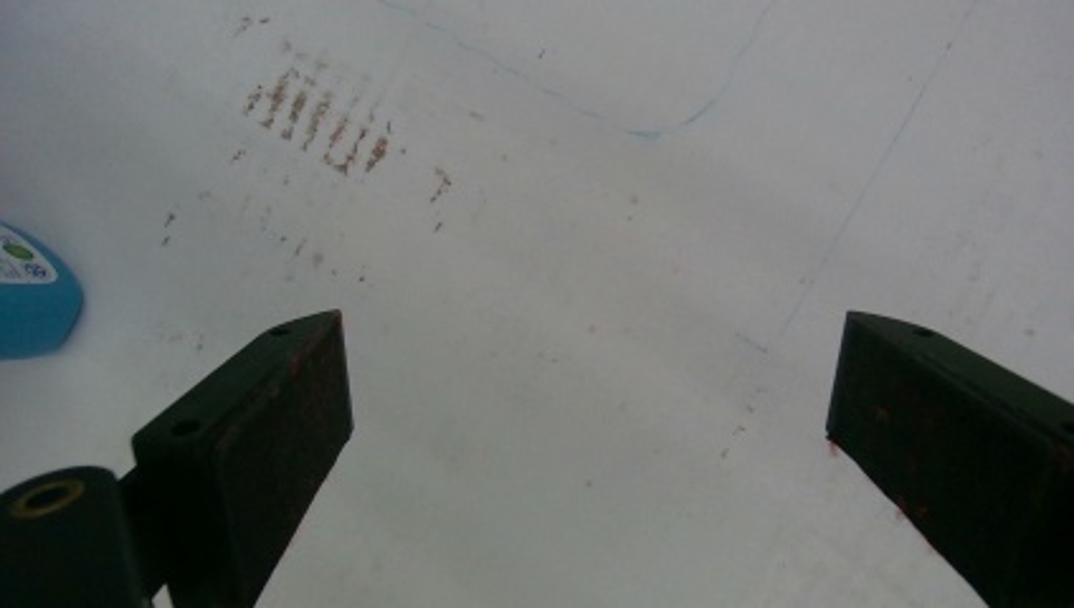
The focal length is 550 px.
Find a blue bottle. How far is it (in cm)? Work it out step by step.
Pixel: (39, 285)
Edges: (41, 244), (41, 353)
Span in the image = 353 − 244 = 109 px
Physical span ≈ 5.3 cm
Depth = focal length × physical span / span in the image = 550 × 5.3 / 109 = 26.7 cm
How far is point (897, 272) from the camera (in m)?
0.233
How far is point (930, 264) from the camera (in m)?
0.232
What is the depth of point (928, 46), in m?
0.235
